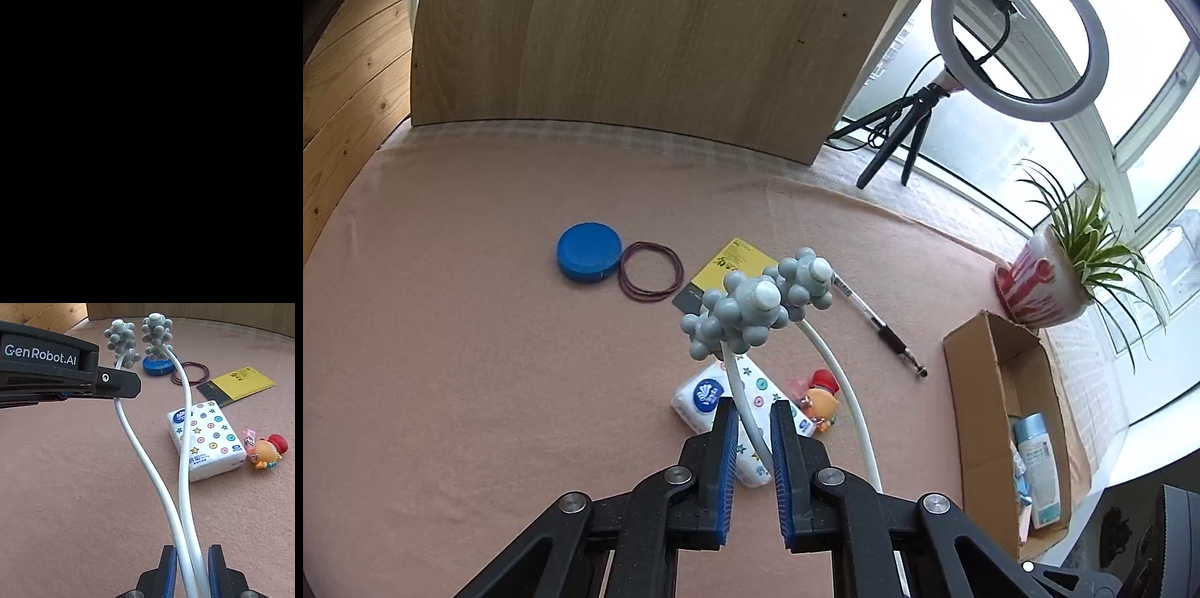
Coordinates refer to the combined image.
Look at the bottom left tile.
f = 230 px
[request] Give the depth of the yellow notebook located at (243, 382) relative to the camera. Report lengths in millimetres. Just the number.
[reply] 277
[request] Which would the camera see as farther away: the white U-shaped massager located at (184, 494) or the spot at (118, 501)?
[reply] spot at (118, 501)
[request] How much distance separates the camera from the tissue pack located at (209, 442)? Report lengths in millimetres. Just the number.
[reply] 199
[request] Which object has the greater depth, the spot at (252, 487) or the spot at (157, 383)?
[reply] spot at (157, 383)
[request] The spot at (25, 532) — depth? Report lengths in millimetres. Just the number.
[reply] 220
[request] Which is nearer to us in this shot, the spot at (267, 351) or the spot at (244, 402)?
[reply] spot at (244, 402)
